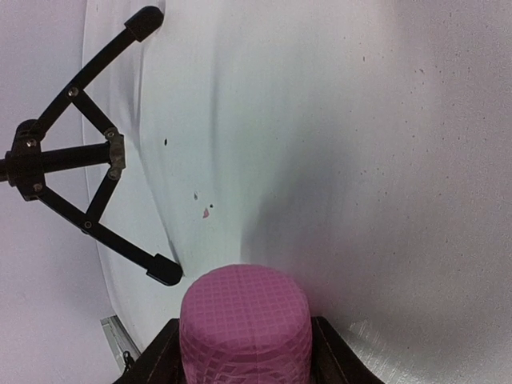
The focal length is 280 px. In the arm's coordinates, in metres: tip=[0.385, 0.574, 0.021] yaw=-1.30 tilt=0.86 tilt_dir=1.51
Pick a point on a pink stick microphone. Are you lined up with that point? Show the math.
Pink stick microphone: pixel (244, 309)
Going straight down, the gripper lands at: (283, 311)
Offset right in the picture ≈ 0.012 m (measured in the arm's xy plane; from this camera angle, the point appears left of the landing spot)
Offset up in the picture ≈ 0.024 m
Picture right, in the arm's axes = (cos(yaw), sin(yaw)) = (cos(-1.30), sin(-1.30)) = (0.267, -0.964)
Picture up, in the arm's axes = (-sin(yaw), cos(yaw)) = (0.964, 0.267)
Move = offset right × picture right + offset up × picture up = 0.012 × (0.267, -0.964) + 0.024 × (0.964, 0.267) = (0.026, -0.005) m
New position = tip + move = (0.385, 0.574) + (0.026, -0.005) = (0.411, 0.569) m
Distance to move = √(0.026² + (-0.005)²) = 0.026 m
Lined up (within 0.02 m)? 0.026 ≥ 0.02, so no
